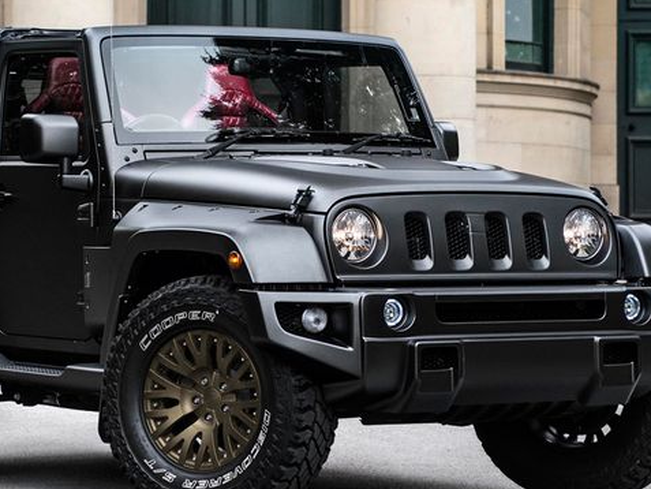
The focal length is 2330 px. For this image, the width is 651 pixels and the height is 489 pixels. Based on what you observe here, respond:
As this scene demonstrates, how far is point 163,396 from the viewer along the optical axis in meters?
8.69

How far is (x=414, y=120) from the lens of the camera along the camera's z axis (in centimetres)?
1032

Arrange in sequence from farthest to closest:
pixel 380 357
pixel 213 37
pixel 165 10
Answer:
pixel 165 10
pixel 213 37
pixel 380 357

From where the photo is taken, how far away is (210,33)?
32.7 feet

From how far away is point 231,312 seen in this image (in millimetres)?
8391

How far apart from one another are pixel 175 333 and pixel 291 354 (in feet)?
1.99

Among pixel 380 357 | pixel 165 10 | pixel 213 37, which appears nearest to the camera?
pixel 380 357

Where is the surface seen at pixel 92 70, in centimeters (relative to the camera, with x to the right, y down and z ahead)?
(-97, -72, 964)

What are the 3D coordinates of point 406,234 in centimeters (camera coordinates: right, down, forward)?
(29, -4, 848)

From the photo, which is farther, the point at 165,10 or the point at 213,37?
the point at 165,10

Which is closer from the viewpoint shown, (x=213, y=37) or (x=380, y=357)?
(x=380, y=357)

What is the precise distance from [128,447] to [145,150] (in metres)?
1.35

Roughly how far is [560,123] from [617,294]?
60.7ft

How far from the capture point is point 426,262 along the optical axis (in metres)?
8.49

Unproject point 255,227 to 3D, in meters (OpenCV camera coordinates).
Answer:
(-0.25, -0.06, 8.38)

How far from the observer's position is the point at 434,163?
941 cm

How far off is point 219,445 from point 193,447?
160mm

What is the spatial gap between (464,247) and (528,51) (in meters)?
18.9

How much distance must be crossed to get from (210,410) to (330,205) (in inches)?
35.4

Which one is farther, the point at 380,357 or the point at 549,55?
the point at 549,55

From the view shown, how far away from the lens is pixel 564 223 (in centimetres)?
891

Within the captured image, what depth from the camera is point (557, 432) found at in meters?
9.75

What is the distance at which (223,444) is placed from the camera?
8.54m
